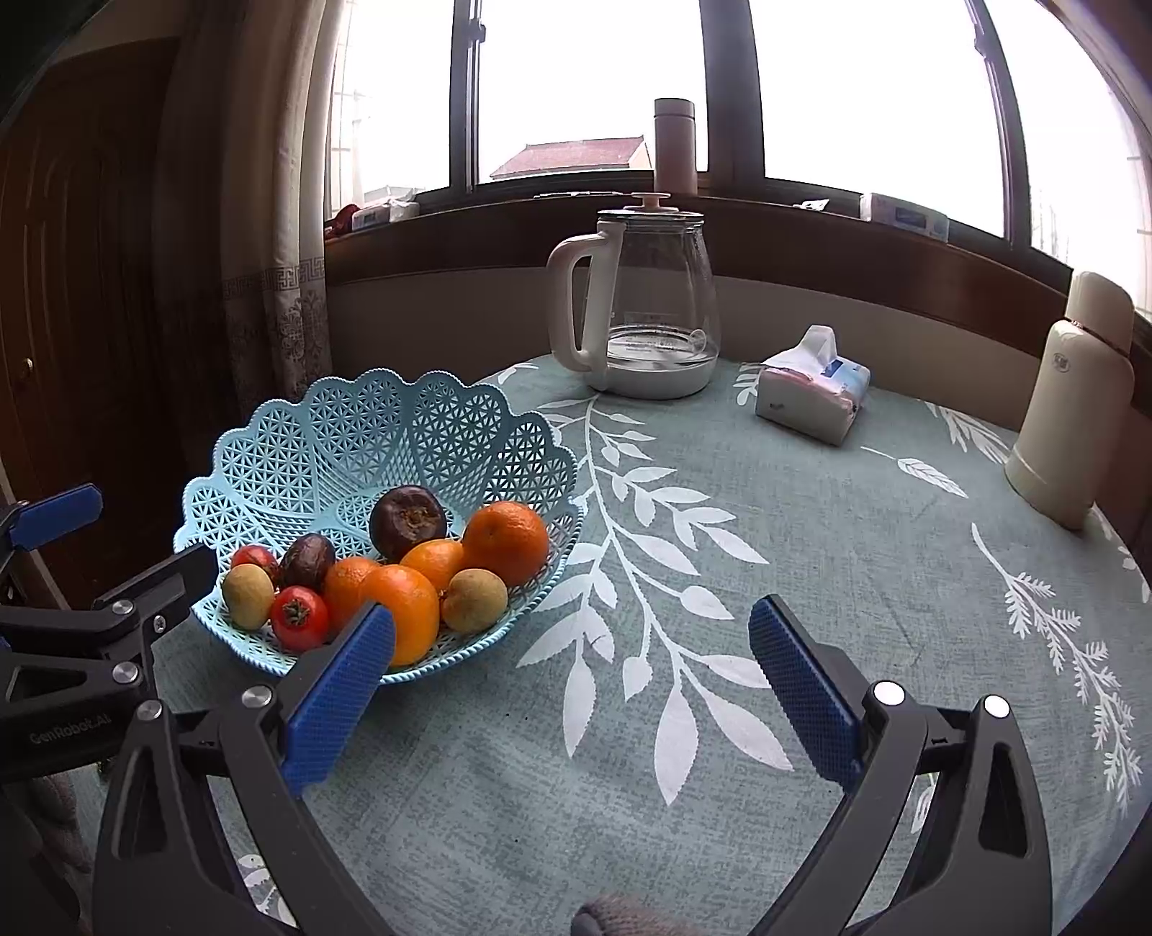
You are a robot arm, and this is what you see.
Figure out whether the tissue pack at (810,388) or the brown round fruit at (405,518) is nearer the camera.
The brown round fruit
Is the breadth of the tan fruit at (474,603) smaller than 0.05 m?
Yes
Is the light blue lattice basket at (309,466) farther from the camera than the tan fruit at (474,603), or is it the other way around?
The light blue lattice basket
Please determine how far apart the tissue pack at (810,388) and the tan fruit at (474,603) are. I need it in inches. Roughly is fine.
Approximately 13 in
